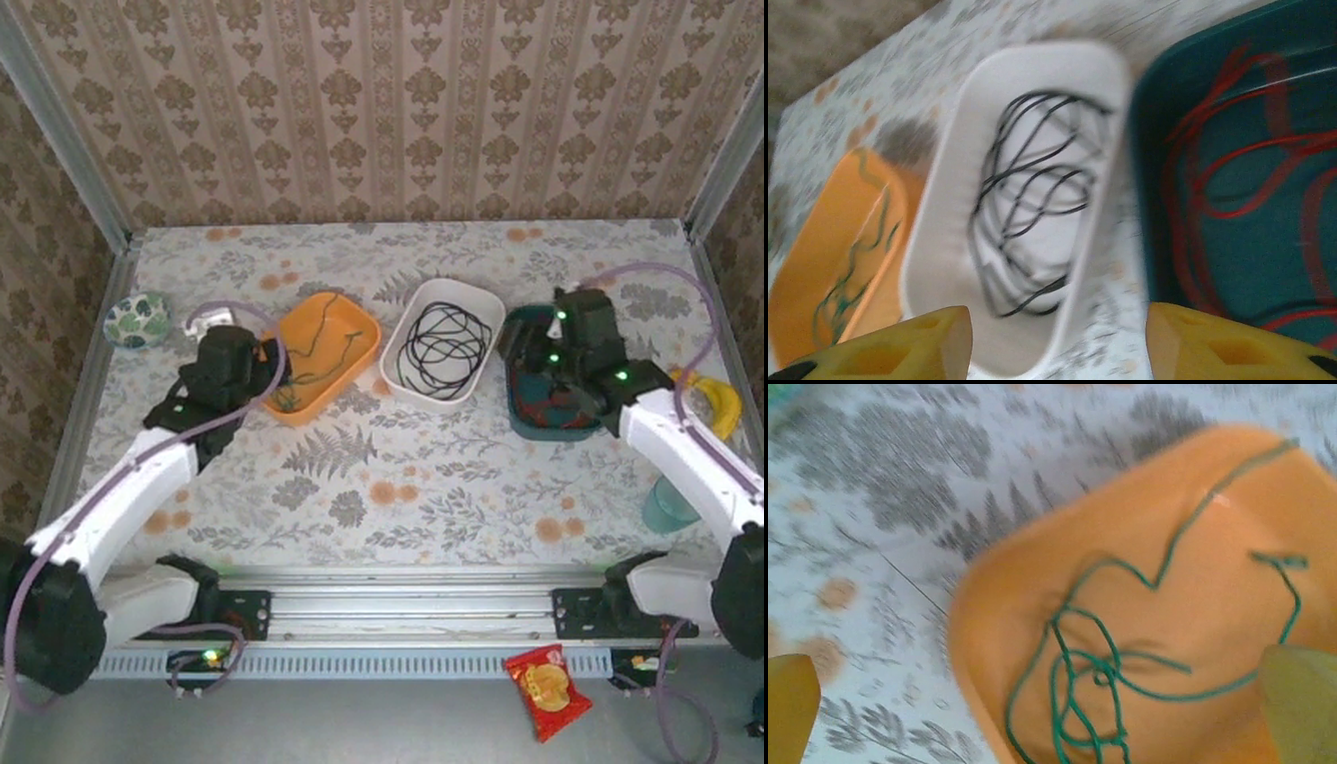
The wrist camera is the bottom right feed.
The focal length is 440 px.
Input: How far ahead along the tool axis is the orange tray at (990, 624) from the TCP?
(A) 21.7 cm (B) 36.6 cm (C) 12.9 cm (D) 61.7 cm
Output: (C)
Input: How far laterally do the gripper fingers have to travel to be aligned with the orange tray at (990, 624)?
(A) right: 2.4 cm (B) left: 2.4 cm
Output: (B)
